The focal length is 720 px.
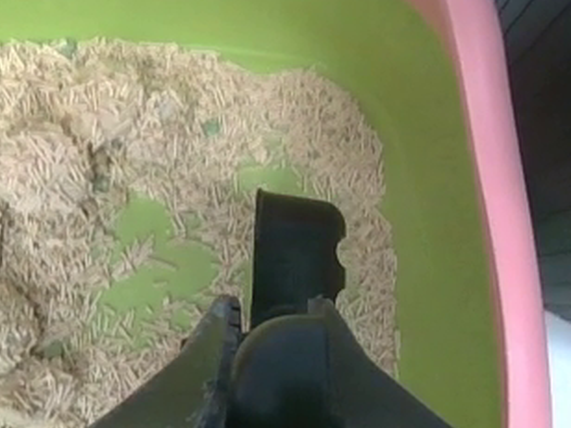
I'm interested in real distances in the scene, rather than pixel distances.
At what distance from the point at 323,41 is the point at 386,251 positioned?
9.5 cm

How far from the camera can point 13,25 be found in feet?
0.96

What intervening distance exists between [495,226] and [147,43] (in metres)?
0.19

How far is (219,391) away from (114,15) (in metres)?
0.24

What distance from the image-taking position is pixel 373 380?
0.10 metres

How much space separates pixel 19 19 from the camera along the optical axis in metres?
0.29

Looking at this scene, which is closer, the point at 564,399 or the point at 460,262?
the point at 460,262

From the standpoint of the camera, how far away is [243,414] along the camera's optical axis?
0.10 m

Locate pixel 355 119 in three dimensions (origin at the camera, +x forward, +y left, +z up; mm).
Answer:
(324, -31, 42)

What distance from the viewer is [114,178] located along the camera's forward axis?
1.037 feet

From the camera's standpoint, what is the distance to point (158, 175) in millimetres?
319

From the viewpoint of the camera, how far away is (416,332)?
0.983ft

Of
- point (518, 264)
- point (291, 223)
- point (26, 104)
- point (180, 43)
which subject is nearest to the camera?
point (518, 264)

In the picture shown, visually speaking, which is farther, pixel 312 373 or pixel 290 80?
pixel 290 80

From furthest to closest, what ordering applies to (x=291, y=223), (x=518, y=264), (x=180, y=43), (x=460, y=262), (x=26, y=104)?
1. (x=180, y=43)
2. (x=26, y=104)
3. (x=460, y=262)
4. (x=291, y=223)
5. (x=518, y=264)

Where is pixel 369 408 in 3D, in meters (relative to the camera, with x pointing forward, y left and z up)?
(0.089, -0.010, -0.024)

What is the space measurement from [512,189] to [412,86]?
0.327 ft

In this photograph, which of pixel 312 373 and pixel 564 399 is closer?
pixel 312 373

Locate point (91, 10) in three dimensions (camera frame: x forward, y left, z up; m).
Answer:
(0.295, 0.079, 0.083)

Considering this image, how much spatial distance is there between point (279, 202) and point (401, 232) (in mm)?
119

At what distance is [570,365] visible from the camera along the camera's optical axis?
0.33 meters

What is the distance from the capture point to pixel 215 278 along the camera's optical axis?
12.30 inches
